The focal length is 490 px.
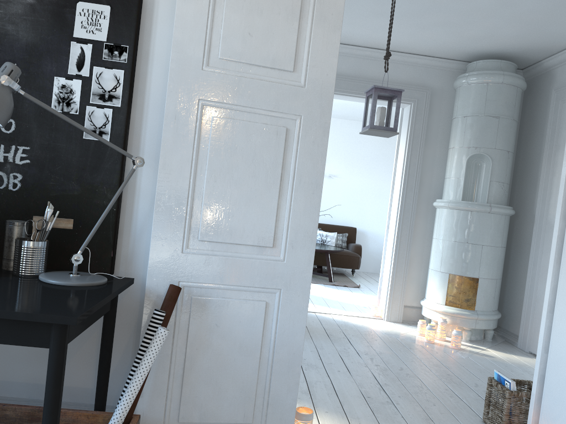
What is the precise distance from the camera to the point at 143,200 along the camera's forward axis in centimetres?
206

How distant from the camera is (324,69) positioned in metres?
2.01

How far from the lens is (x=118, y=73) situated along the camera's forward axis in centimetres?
198

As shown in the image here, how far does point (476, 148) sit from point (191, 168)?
3607 millimetres

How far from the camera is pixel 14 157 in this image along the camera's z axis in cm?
196

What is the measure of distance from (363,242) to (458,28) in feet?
17.7

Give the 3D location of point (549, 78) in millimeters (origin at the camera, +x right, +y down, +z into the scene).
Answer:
(2630, -1411, 4833)

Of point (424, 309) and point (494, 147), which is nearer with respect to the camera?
point (494, 147)

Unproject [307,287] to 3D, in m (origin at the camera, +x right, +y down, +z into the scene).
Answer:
(0.10, 0.28, 2.05)

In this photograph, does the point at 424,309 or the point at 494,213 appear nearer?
the point at 494,213

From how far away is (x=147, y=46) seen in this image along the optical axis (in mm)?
2035

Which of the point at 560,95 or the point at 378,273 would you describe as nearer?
the point at 560,95

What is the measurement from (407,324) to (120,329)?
3731 mm

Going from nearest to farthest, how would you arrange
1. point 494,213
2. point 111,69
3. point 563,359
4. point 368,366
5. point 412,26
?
point 111,69, point 563,359, point 368,366, point 412,26, point 494,213

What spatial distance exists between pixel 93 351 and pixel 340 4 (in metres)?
1.78

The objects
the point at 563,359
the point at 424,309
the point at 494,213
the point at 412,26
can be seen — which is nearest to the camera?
the point at 563,359

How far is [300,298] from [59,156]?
3.74 feet

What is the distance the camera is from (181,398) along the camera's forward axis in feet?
6.44

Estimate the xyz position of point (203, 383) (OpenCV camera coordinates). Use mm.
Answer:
(-322, 658, 1978)

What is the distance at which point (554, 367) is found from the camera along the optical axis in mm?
2407

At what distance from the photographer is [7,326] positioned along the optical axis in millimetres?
1342

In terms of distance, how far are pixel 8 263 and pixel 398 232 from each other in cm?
405

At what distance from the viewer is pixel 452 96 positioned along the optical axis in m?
5.22
